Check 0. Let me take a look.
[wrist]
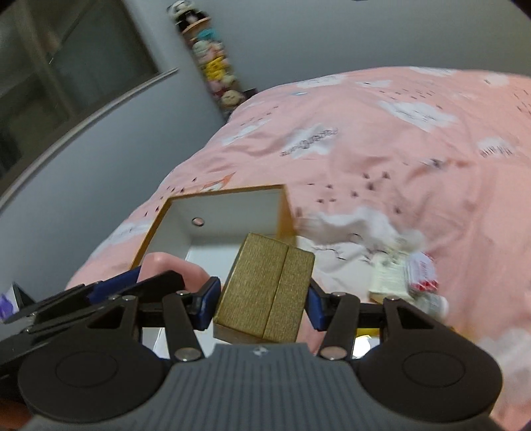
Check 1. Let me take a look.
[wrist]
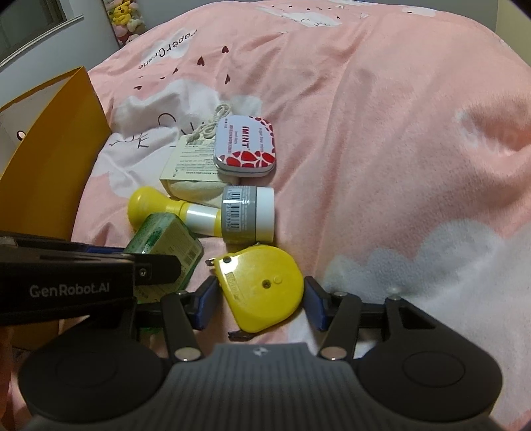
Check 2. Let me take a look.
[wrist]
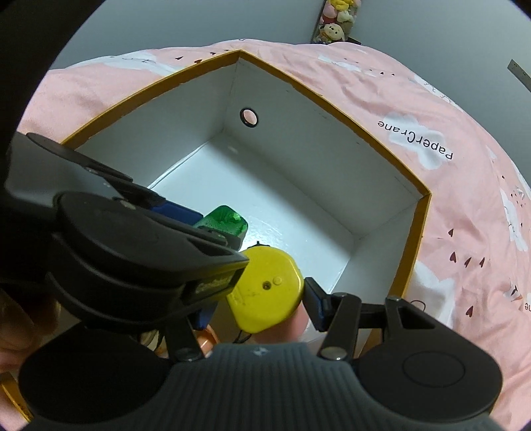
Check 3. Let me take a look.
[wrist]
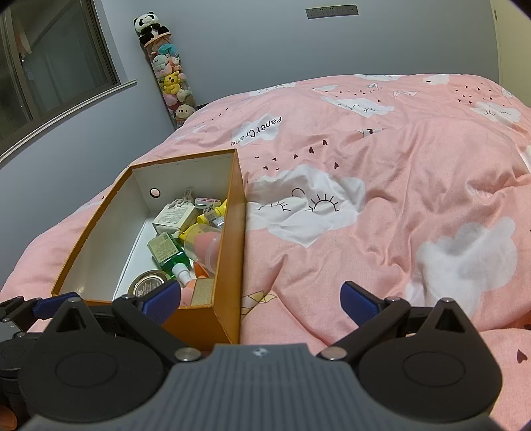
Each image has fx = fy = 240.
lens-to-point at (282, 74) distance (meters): 1.873
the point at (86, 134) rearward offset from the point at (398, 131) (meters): 0.879
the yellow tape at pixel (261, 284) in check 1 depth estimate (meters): 0.132
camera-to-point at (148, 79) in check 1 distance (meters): 0.311
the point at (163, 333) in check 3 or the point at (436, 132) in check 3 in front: point at (163, 333) in check 3
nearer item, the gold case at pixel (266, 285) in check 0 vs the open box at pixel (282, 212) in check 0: gold case
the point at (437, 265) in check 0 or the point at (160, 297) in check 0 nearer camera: point at (160, 297) in check 0
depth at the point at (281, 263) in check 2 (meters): 0.138
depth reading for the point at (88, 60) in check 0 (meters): 1.101
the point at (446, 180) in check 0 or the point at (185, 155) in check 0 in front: point at (446, 180) in check 0
